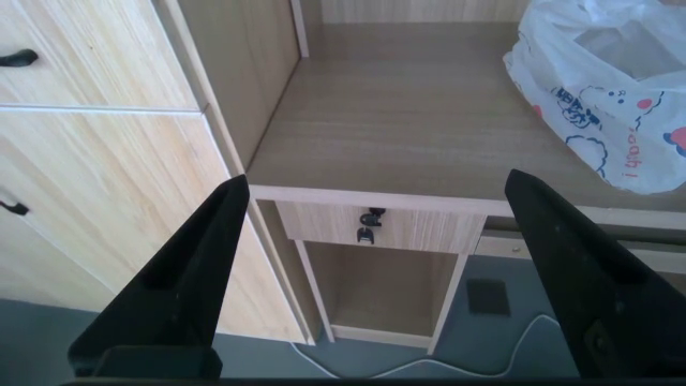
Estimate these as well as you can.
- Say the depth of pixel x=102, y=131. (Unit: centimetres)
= 41.6
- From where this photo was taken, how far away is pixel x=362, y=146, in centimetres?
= 48.4
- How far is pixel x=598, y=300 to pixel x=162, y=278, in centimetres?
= 10.5
